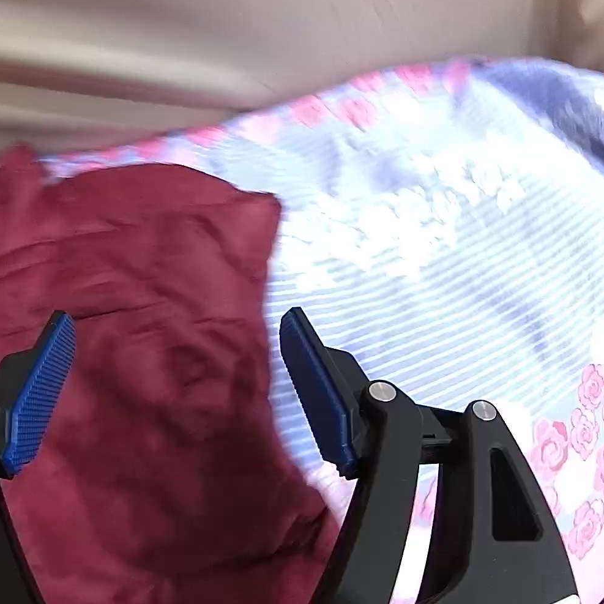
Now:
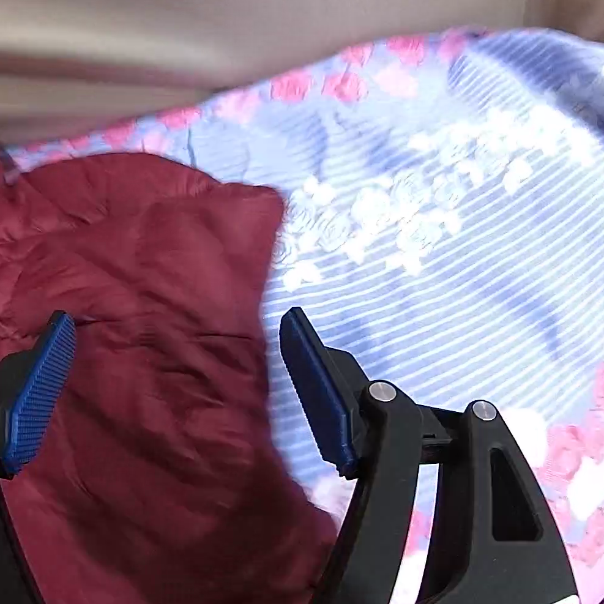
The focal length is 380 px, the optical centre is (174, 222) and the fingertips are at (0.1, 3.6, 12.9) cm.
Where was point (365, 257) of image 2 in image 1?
[371, 265]
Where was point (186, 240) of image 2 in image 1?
[192, 242]
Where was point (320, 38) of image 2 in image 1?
[335, 66]
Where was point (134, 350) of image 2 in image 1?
[144, 345]
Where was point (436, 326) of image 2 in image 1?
[432, 326]
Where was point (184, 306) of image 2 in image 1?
[192, 306]
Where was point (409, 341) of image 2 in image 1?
[407, 338]
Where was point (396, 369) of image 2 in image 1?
[394, 362]
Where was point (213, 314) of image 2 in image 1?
[218, 313]
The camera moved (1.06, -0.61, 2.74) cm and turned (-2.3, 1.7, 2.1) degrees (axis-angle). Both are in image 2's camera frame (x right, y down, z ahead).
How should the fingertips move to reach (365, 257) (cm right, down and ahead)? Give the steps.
Same point in image 1: (371, 265)
Lens distortion: too large to triangulate
Depth ≈ 19.5 cm
Right of the camera ≈ 10.8 cm
Down from the camera ≈ 2.0 cm
Offset = (right, down, depth) − fingertips = (10.8, 2.0, 19.5) − (0.1, 3.6, 12.9) = (10.7, -1.6, 6.6) cm
Between the fingers? no
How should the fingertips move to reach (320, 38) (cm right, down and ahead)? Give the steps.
Same point in image 1: (335, 66)
Lens distortion: too large to triangulate
Depth ≈ 25.1 cm
Right of the camera ≈ 11.2 cm
Down from the camera ≈ -14.1 cm
Offset = (right, down, depth) − fingertips = (11.2, -14.1, 25.1) − (0.1, 3.6, 12.9) = (11.1, -17.7, 12.2) cm
Between the fingers? no
